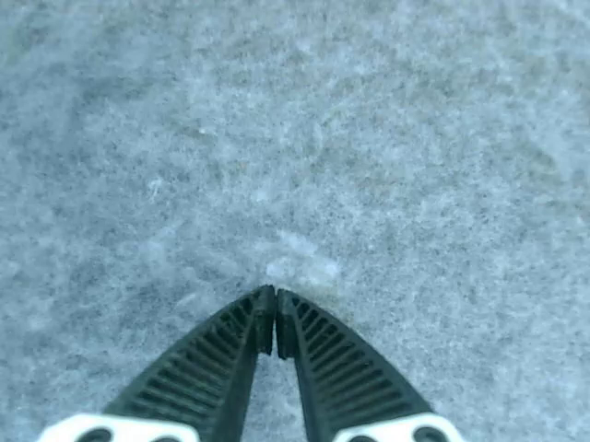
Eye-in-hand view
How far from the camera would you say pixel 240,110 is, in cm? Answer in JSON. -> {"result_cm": 14.7}
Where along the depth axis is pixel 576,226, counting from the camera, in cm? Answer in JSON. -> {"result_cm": 13.7}
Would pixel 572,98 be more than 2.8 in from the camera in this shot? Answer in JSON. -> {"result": true}
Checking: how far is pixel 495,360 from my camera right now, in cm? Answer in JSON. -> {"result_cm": 13.2}
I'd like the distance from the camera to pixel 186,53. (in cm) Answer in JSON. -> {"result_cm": 15.0}
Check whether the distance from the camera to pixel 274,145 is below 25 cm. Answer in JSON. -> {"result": true}
